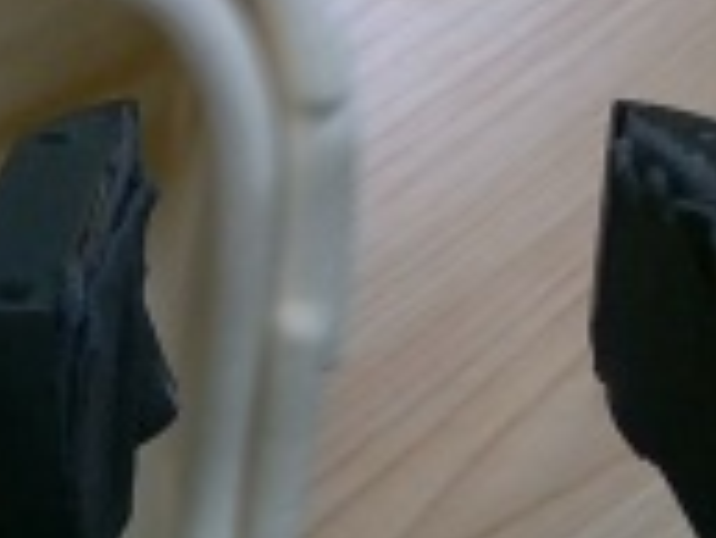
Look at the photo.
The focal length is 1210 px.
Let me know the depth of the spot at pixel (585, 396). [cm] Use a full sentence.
In camera coordinates, the spot at pixel (585, 396) has a depth of 20.8 centimeters.

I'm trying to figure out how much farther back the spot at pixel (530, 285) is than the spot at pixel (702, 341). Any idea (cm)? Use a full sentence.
Relative to the spot at pixel (702, 341), the spot at pixel (530, 285) is further back by 11.9 centimeters.

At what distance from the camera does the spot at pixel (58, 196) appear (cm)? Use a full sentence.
The range from the camera to the spot at pixel (58, 196) is 8.8 centimeters.

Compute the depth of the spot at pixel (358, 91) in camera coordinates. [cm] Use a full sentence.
Along the camera's viewing axis, the spot at pixel (358, 91) is 20.9 centimeters out.

